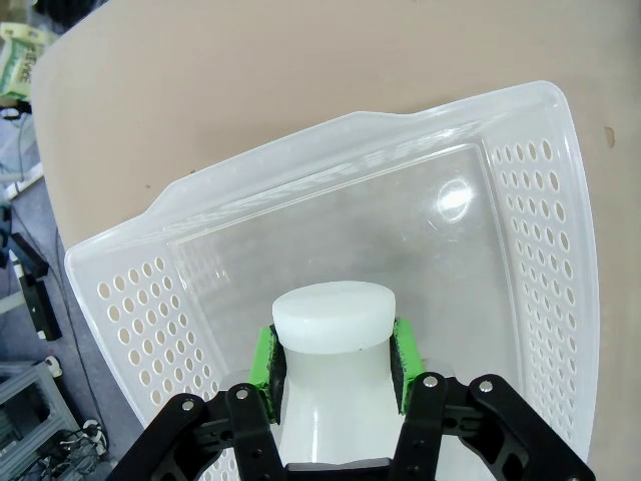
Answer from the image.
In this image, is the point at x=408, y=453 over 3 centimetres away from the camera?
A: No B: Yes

B

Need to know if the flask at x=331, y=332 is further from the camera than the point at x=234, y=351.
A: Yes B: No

B

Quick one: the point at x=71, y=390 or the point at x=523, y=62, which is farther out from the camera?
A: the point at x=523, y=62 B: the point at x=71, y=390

B

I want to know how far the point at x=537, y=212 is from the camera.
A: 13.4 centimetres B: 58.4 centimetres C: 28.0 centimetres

A

